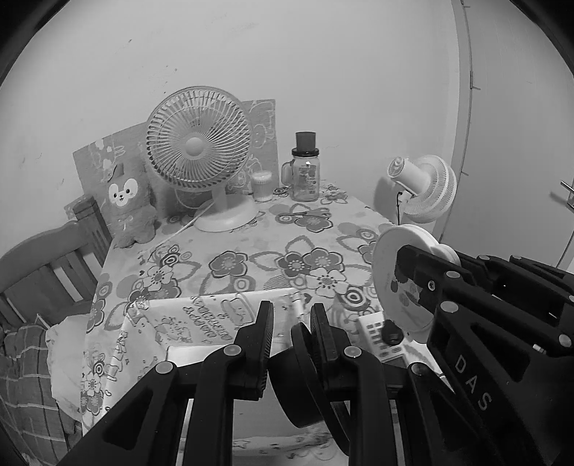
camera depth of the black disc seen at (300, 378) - 7.8 centimetres
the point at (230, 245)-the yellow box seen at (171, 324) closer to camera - The yellow box seen at (171, 324)
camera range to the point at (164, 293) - 34.2 centimetres
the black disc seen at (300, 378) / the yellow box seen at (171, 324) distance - 20.2 centimetres
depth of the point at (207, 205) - 56.1 centimetres
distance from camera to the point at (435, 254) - 10.2 centimetres
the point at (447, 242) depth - 115.2 centimetres
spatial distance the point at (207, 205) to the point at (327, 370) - 55.7 centimetres
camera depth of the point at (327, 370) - 6.5 centimetres
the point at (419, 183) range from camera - 70.7 centimetres
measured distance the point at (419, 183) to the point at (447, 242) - 73.4 centimetres
